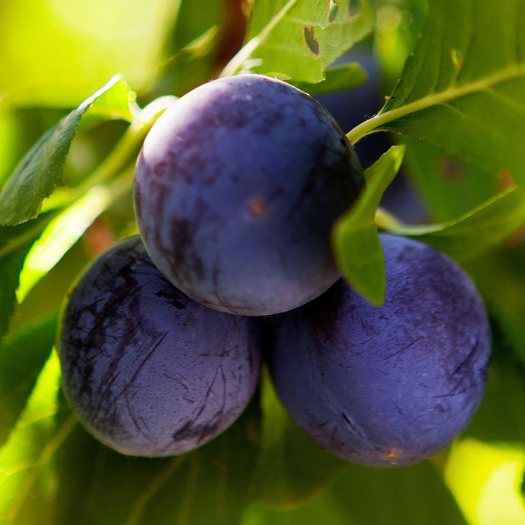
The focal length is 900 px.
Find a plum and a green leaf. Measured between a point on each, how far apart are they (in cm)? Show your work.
Plum: pixel (246, 194), depth ≈ 13.9 cm
Green leaf: pixel (364, 232), depth ≈ 13.4 cm
Difference across the image ≈ 1.9 cm
Depth difference = 13.9 − 13.4 = 0.5 cm
Distance = √(difference across the image² + depth difference²) = √(1.9² + 0.5²) = 2.0 cm
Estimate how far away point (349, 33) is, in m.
0.178
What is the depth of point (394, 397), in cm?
17.1
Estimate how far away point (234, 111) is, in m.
0.145
